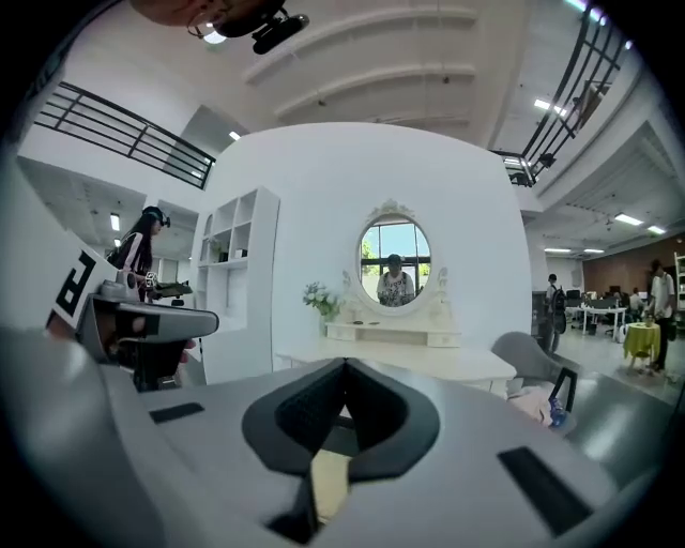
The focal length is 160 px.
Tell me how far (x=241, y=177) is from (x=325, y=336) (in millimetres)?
2218

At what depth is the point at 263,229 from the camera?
48.19 inches

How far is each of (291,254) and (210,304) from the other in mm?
1047

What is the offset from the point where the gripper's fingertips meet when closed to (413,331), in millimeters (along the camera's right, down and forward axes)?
(360, 221, 668)

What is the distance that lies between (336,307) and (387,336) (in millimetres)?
347

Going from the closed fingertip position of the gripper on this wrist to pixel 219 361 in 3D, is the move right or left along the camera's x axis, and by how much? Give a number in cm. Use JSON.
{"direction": "left", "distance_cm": 81.6}

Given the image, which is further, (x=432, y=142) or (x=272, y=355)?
(x=272, y=355)

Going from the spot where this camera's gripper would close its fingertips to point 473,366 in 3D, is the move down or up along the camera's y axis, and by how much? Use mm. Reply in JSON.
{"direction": "down", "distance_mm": 277}

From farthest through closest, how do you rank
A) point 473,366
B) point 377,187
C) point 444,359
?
point 377,187, point 444,359, point 473,366

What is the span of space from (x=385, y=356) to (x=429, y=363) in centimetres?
18.5

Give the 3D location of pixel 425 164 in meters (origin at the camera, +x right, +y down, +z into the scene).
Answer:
(0.567, -0.806, 0.935)

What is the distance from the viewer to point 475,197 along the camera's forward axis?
0.815 m

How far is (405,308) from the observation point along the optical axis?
0.892m

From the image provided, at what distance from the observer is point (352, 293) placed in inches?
39.58

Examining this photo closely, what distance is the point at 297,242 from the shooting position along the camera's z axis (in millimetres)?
1223

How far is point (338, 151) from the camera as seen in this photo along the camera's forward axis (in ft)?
3.903

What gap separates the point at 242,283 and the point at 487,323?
1.985 metres

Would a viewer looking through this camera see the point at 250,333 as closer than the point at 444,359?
No

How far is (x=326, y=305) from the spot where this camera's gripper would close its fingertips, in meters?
0.873

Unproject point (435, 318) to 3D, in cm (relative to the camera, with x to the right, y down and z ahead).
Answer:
(50.5, 22.7, 82.7)

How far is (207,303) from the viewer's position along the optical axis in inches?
51.76

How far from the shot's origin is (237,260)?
3.805 ft

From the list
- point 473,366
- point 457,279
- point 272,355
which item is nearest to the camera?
point 473,366

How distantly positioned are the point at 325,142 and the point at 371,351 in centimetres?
174.0

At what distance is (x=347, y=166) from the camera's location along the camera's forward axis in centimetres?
113.7

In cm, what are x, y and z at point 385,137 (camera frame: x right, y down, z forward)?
(33.5, -116.0, 106.3)

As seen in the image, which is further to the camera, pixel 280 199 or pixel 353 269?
pixel 280 199
